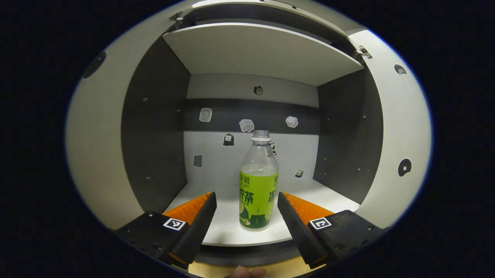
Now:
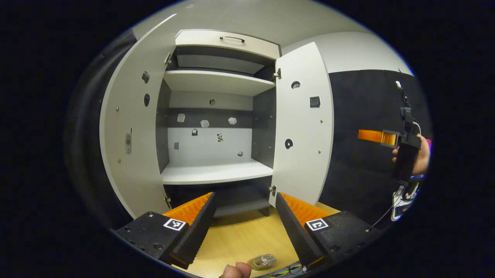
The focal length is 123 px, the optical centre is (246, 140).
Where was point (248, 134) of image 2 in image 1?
[313, 145]
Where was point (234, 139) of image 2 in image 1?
[292, 152]
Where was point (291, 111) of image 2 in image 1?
[403, 110]
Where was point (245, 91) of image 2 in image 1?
[309, 75]
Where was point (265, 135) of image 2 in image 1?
[351, 147]
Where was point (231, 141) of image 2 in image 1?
[287, 155]
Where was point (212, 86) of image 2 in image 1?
[258, 61]
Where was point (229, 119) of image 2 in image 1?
[288, 120]
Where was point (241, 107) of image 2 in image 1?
[304, 102]
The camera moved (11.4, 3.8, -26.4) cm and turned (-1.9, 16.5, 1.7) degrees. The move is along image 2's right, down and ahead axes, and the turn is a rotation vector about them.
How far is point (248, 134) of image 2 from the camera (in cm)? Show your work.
In image 1: (313, 145)
Lens distortion: too large to triangulate
Estimated depth ~ 74.3 cm
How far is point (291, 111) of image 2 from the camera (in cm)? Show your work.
In image 1: (403, 110)
Lens distortion: too large to triangulate
Estimated depth ~ 40.5 cm
